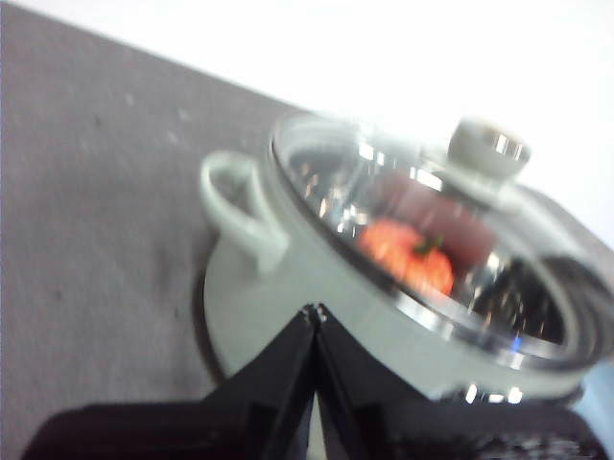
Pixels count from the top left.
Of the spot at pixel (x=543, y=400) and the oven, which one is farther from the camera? I can't answer that: there isn't an oven in the photo.
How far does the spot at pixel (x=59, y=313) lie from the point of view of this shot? 27.3cm
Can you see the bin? no
